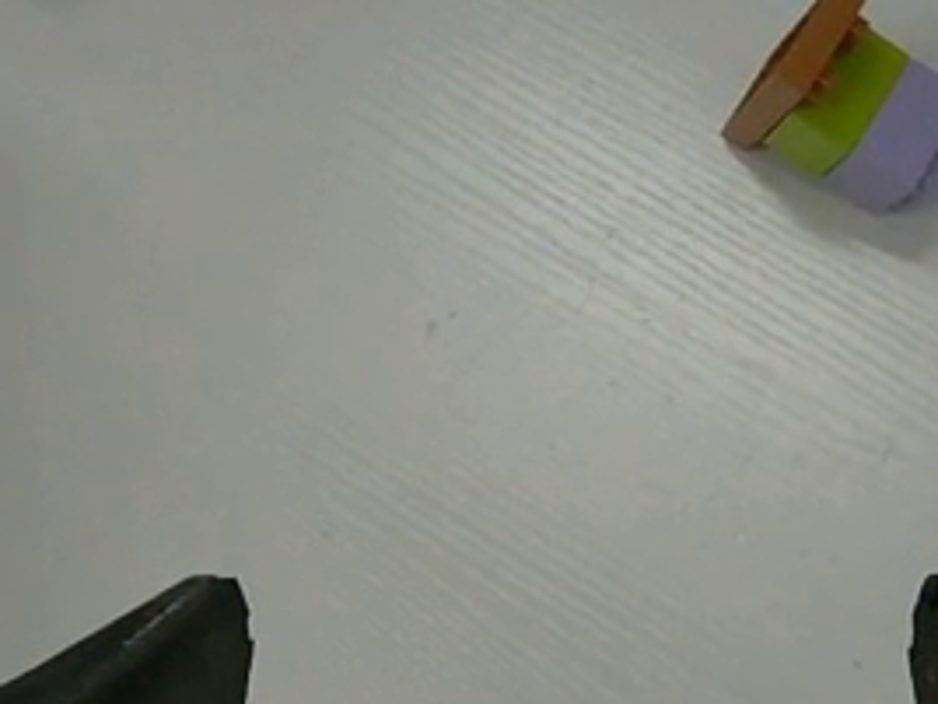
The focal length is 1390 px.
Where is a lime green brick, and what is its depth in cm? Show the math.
Pixel: (831, 124)
Opposite edges: (793, 163), (897, 45)
Apparent size = √((897 − 793)² + (163 − 45)²) = 157 px
Actual size ≈ 4.1 cm
Distance from the camera = focal length × actual size ÷ apparent size = 1390 × 4.1 ÷ 157 = 36.3 cm
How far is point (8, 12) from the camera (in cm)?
47.6
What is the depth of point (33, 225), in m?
0.452
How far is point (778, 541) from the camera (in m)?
0.371
